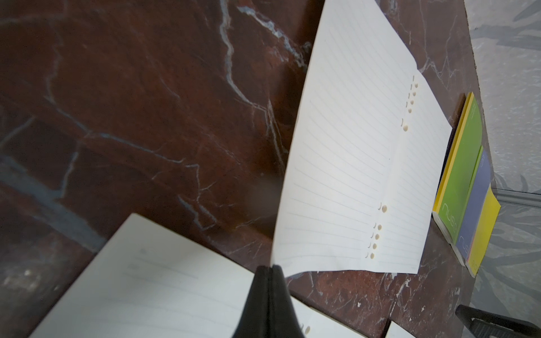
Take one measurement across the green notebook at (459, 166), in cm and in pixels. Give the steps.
True span ≈ 24.2 cm
Edges: (447, 240), (471, 93)
Span in pixels = √((471 − 447)² + (240 − 93)²) = 149 px
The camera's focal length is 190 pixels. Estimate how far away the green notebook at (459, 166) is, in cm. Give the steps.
Distance from the camera = focal length × true span ÷ span in pixels = 190 × 24.2 ÷ 149 = 30.9 cm
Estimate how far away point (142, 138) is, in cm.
8.3
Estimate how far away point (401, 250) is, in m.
0.240
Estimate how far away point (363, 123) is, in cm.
16.4
